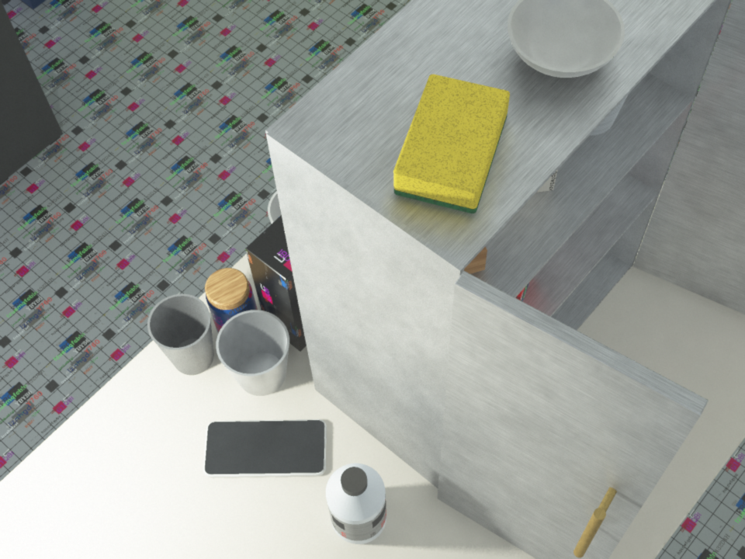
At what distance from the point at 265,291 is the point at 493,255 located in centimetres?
37.9

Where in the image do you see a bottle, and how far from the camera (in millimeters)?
(357,503), 1162 millimeters

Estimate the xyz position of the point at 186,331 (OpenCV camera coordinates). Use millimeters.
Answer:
(-248, 70, 1381)

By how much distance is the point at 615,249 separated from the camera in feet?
4.688

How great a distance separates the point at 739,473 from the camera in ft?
7.282

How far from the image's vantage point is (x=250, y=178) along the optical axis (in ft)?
8.665

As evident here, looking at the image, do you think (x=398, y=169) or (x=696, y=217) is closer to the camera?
(x=398, y=169)

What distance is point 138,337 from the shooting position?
242.4 cm

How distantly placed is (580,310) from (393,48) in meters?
0.592

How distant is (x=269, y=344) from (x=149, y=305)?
3.846ft

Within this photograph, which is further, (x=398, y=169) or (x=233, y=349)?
(x=233, y=349)

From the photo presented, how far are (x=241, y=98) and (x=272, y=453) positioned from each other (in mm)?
1641

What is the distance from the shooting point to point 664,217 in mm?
1311

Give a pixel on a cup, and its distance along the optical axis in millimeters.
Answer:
(254, 351), 1377 millimeters

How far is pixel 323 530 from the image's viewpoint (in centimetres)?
126.4

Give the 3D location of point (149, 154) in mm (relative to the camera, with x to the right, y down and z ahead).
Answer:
(-581, -326, 2690)

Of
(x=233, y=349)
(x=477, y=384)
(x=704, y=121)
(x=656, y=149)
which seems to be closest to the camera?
(x=477, y=384)

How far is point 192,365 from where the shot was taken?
1338mm

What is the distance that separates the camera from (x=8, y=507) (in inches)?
50.80
